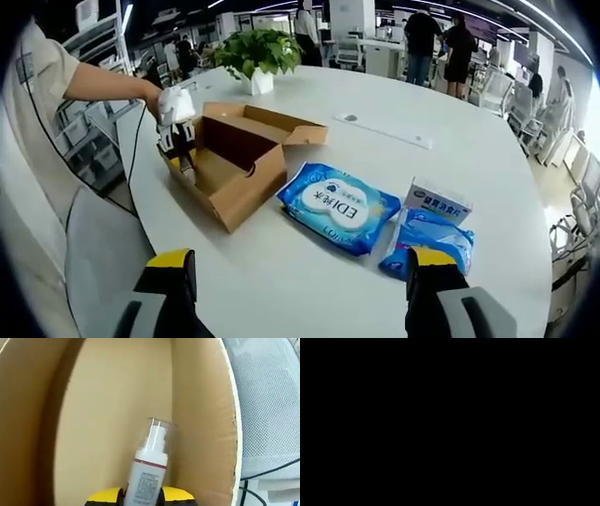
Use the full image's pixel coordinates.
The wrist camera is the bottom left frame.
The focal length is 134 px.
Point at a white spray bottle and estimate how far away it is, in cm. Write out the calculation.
Location: (144, 488)
Endpoints: (129, 477), (162, 485)
Span in the image = √((162 - 129)² + (485 - 477)²) = 34 px
True span ≈ 2.6 cm
Distance = focal length × true span / span in the image = 134 × 2.6 / 34 = 10.2 cm
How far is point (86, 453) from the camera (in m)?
0.126
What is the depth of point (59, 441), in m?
0.121
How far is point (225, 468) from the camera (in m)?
0.065
